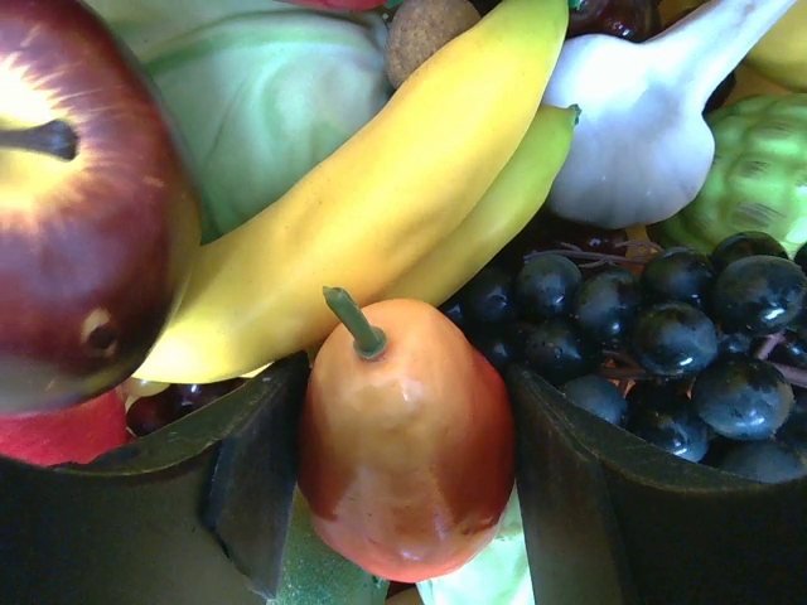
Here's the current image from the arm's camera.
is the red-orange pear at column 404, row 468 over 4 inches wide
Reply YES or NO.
NO.
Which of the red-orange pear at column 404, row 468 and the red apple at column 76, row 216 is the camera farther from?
The red-orange pear.
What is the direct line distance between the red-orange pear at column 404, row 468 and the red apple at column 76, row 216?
3.0 inches.
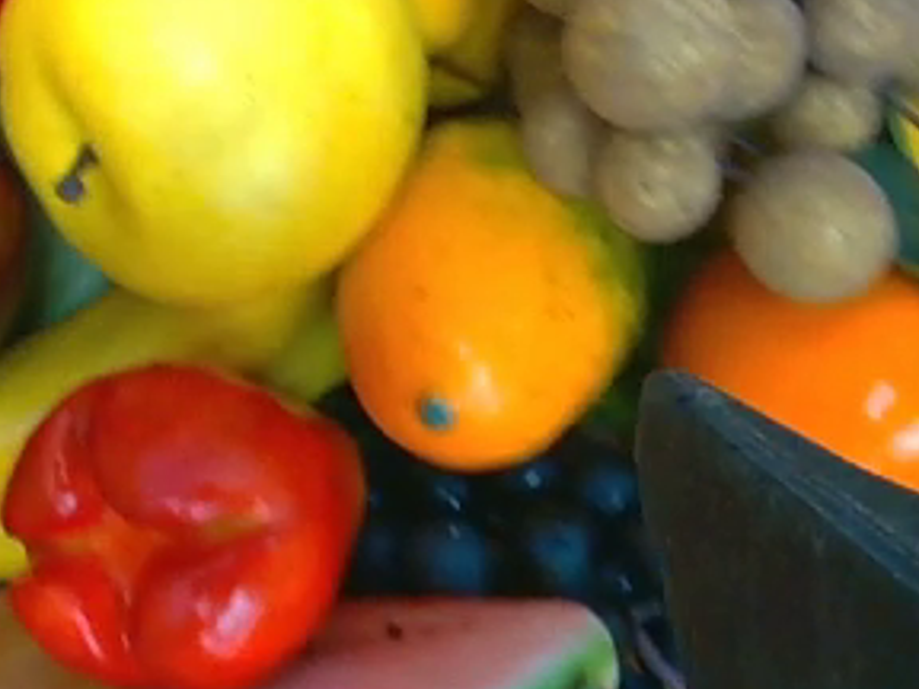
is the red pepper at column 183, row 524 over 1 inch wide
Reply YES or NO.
YES.
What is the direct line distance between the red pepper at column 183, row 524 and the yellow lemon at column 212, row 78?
2.9 inches.
